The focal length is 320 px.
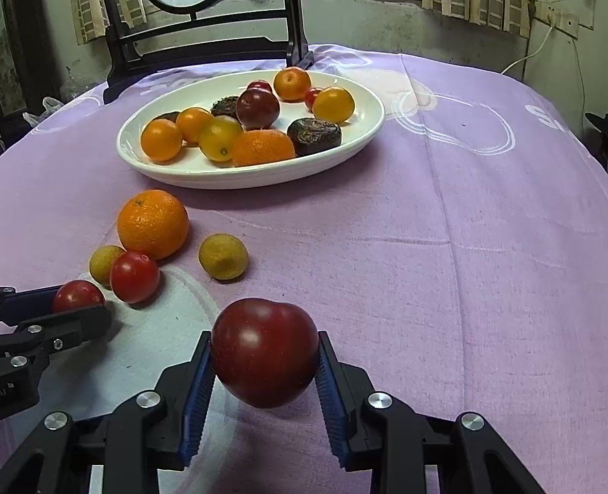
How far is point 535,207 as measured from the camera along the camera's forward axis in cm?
21.6

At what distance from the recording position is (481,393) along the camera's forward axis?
125mm

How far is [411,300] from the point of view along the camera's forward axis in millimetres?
167

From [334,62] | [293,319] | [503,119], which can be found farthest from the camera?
[334,62]

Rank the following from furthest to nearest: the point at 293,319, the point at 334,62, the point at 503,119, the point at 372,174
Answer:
the point at 334,62 > the point at 503,119 > the point at 372,174 > the point at 293,319

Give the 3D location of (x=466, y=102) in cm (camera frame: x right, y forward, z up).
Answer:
(21.6, 34.6, 18.7)

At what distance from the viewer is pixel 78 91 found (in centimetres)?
111.7

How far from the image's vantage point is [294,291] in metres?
0.173

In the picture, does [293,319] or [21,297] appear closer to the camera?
[293,319]

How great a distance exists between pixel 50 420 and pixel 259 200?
194 millimetres

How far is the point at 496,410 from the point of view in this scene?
11.8cm

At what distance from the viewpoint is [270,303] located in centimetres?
10.6

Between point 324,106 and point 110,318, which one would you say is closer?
point 110,318

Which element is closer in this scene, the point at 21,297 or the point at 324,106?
the point at 21,297

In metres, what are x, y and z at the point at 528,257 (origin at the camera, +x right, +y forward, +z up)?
(0.157, 0.181, -0.005)

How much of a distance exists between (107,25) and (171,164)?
3.566 ft

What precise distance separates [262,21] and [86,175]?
3.171 ft

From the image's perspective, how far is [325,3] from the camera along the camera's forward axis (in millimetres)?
827

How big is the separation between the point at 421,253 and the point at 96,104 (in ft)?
1.917

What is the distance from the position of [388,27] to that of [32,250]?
110.8 cm

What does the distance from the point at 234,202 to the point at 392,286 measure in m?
0.126

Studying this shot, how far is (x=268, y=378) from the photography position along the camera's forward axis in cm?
9.3

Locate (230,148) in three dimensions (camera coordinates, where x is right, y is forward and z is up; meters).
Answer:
(-0.056, 0.234, 0.077)
